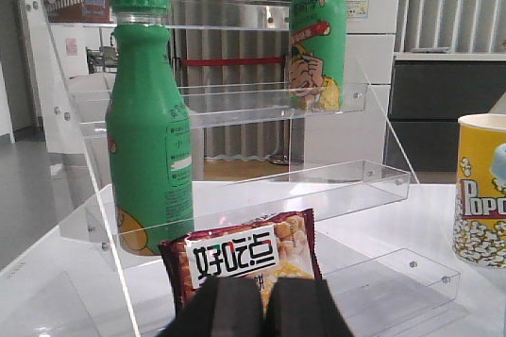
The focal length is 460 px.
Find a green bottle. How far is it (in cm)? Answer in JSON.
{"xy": [147, 115], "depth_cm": 35.1}
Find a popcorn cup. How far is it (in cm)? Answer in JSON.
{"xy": [483, 197], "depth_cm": 55.9}
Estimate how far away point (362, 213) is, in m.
0.779
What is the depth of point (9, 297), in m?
0.517
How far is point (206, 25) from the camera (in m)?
0.515
